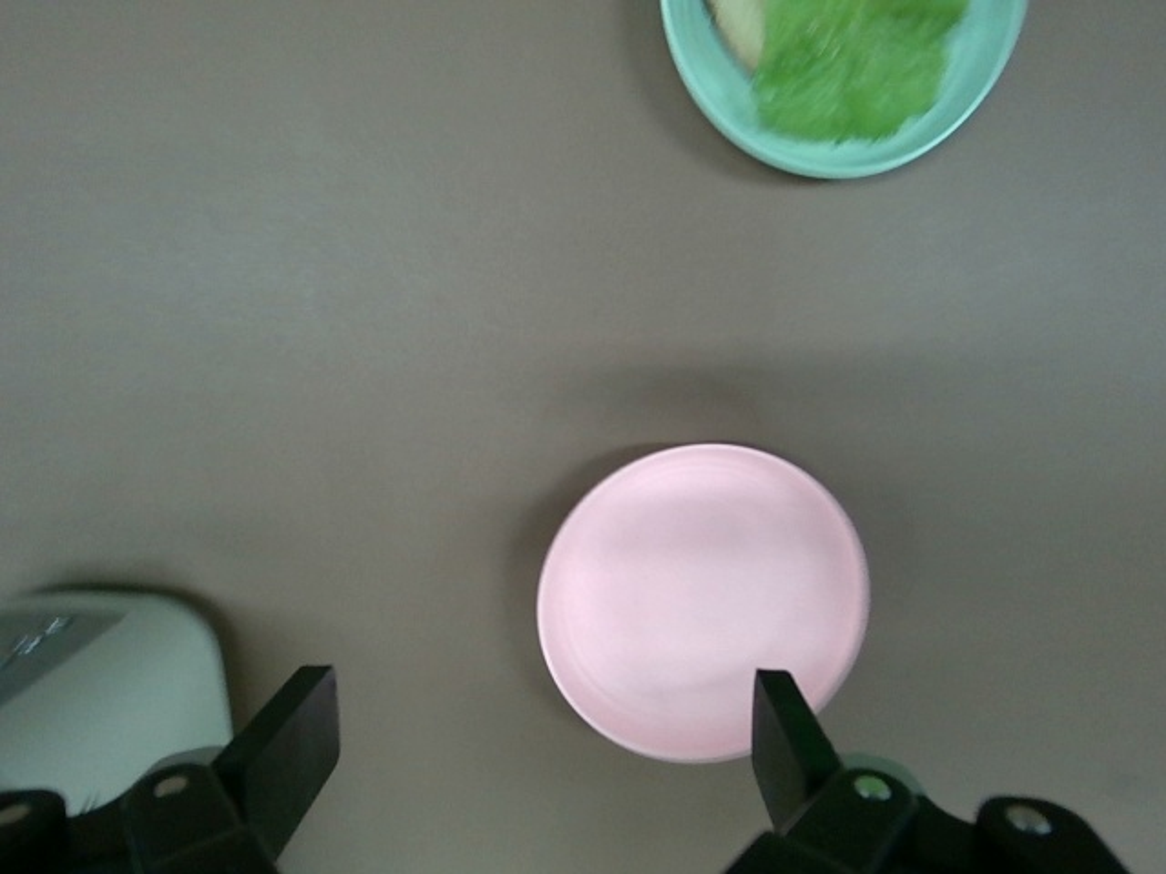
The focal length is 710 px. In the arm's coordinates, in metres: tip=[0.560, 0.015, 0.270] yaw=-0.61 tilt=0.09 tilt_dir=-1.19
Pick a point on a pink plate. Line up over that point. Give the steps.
Pink plate: at (705, 565)
Going straight down, the gripper lands at: (538, 488)
Offset right in the picture ≈ 0.102 m
Offset up in the picture ≈ -0.052 m
Picture right, in the arm's axes = (cos(yaw), sin(yaw)) = (cos(-0.61), sin(-0.61)) = (0.820, -0.573)
Picture up, in the arm's axes = (-sin(yaw), cos(yaw)) = (0.573, 0.820)
Move = offset right * picture right + offset up * picture up = 0.102 * (0.820, -0.573) + (-0.052) * (0.573, 0.820) = (0.054, -0.101) m
Goal = tip + move = (0.560, 0.015) + (0.054, -0.101) = (0.614, -0.086) m
Length of the move = sqrt(0.054^2 + (-0.101)^2) = 0.115 m
Lined up to begin with (within 0.02 m)? 0.115 >= 0.02, so no
